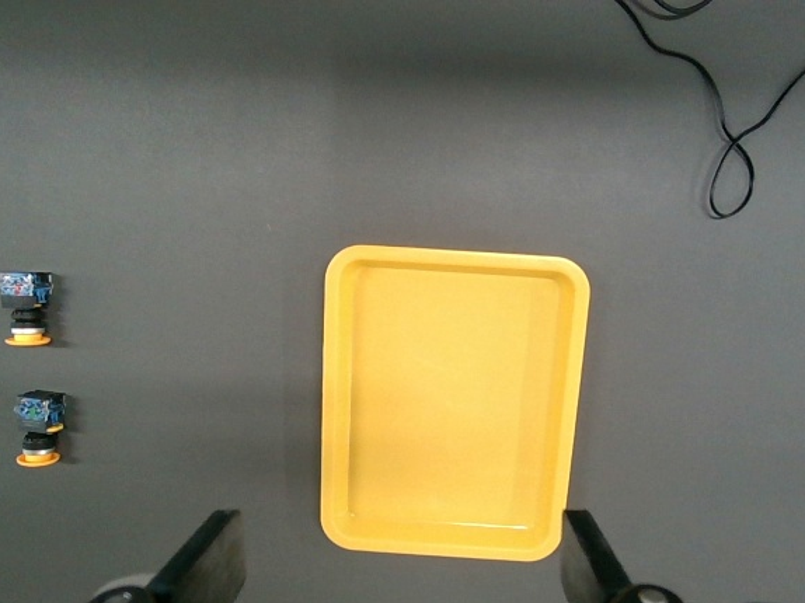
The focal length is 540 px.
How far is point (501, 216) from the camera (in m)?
0.555
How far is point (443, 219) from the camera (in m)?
0.557
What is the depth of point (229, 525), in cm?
14.3
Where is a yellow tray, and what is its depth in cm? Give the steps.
Pixel: (453, 347)
Edge pixels: (441, 554), (459, 251)
Size in pixels = √((459 - 441)² + (554 - 251)²) = 304 px
True size ≈ 33.1 cm
Depth = focal length · true size / size in pixels = 540 · 33.1 / 304 = 58.8 cm
